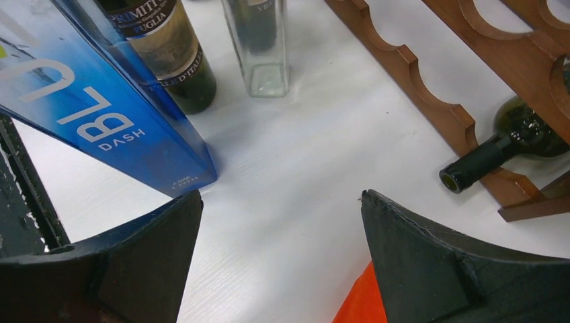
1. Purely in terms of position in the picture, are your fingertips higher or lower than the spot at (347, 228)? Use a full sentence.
In the picture, the fingertips appear higher than the spot at (347, 228).
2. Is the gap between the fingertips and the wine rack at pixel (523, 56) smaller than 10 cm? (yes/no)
No
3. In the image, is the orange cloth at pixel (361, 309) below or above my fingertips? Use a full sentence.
The orange cloth at pixel (361, 309) appears below the fingertips in the image.
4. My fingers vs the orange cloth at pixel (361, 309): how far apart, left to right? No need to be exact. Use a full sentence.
Seen from the wrist camera, the orange cloth at pixel (361, 309) is offset from the fingertips by 7 cm to the right.
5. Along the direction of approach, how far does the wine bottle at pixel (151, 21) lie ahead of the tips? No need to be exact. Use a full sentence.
Depth-wise, along the approach, the wine bottle at pixel (151, 21) lies in front of the fingers by 15 cm.
